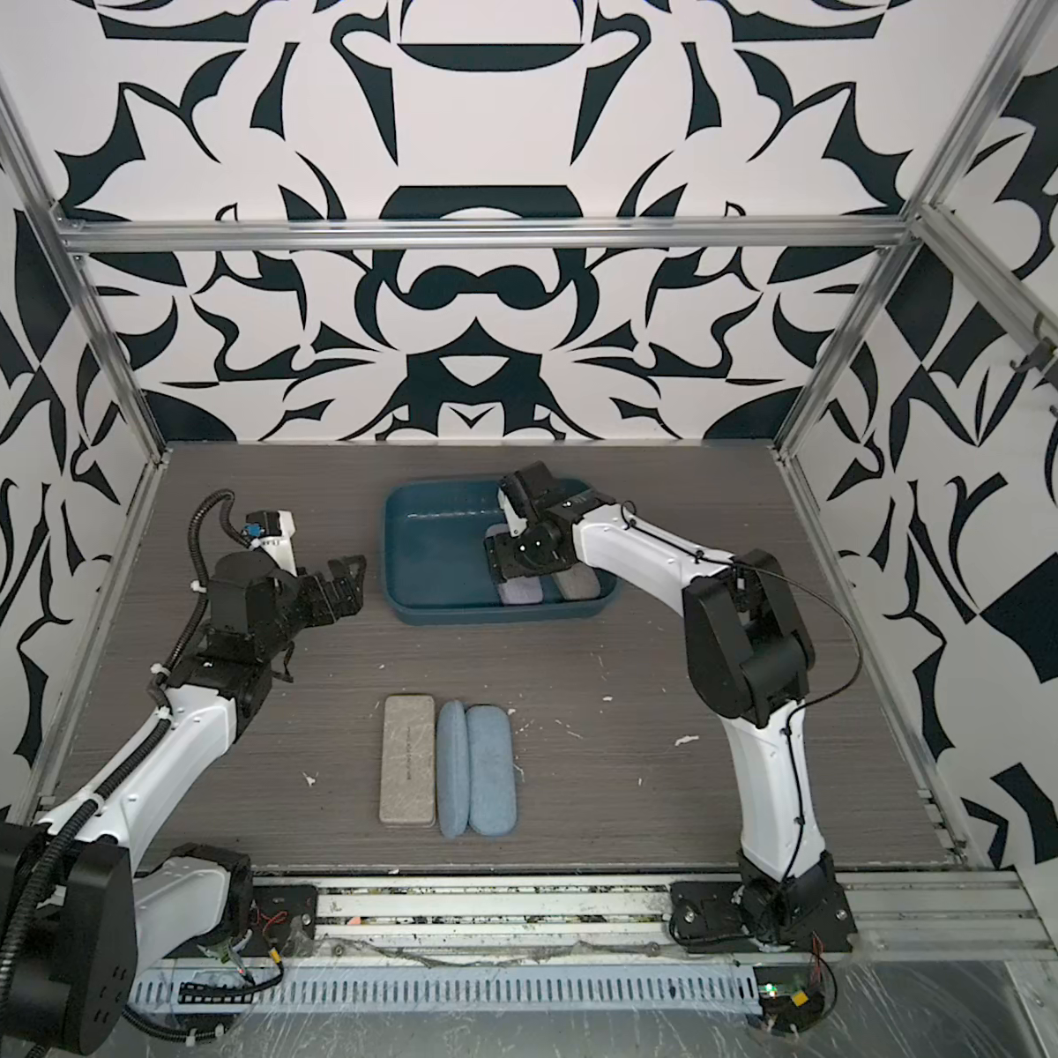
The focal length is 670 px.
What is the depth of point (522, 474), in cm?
82.2
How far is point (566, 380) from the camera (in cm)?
117.3
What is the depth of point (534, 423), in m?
1.243
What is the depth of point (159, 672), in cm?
63.8
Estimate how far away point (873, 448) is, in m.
1.046
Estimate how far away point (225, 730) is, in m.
0.587
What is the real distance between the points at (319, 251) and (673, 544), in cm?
67.2
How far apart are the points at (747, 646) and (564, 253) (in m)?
0.669
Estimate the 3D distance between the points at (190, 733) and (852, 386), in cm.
110.8
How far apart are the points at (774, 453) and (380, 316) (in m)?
0.777
